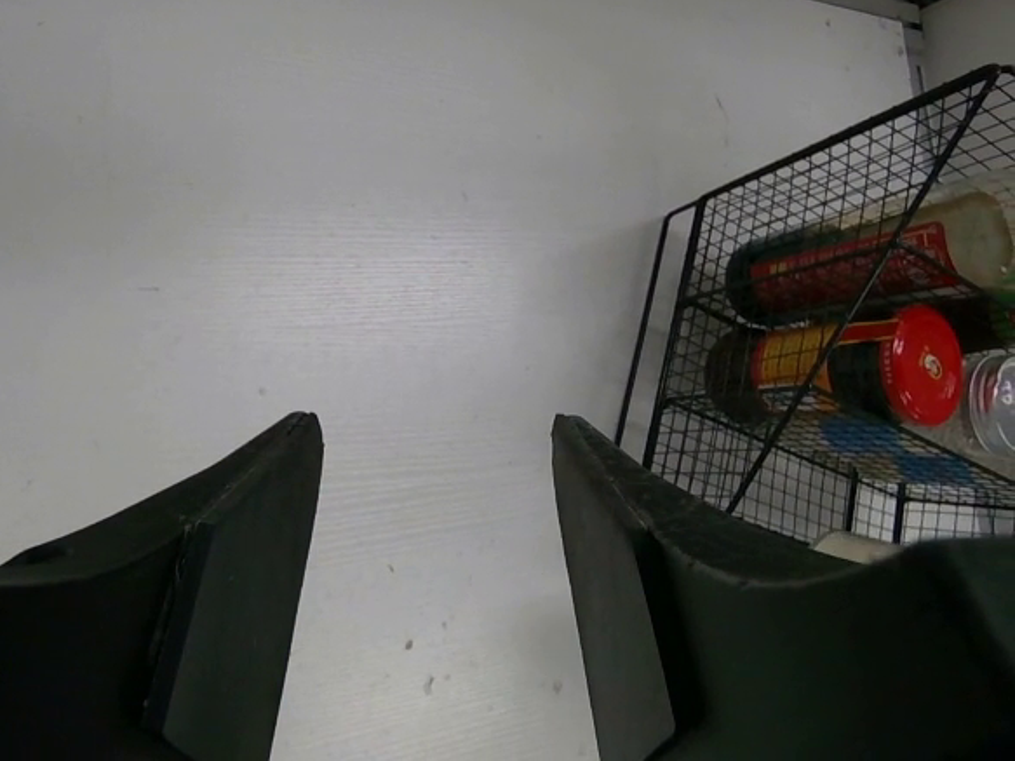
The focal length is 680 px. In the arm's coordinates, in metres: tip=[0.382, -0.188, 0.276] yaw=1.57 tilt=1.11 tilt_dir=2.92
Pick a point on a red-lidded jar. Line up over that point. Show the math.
Red-lidded jar: at (894, 368)
Where the gripper would land: (267, 457)
Gap right in the image ~ 0.288 m
Gap up in the image ~ 0.041 m
Image right, in the arm's axes = (cos(yaw), sin(yaw)) = (cos(1.57), sin(1.57)) = (0.001, 1.000)
Image up, in the arm's axes = (-sin(yaw), cos(yaw)) = (-1.000, 0.001)
Move = gap right * image right + gap up * image up = 0.288 * (0.001, 1.000) + 0.041 * (-1.000, 0.001) = (-0.041, 0.288) m
Target = tip + move = (0.382, -0.188) + (-0.041, 0.288) = (0.341, 0.100) m
Distance to move = sqrt((-0.041)**2 + 0.288**2) = 0.291 m
Lined up before the move (within 0.02 m)? 0.291 >= 0.02, so no
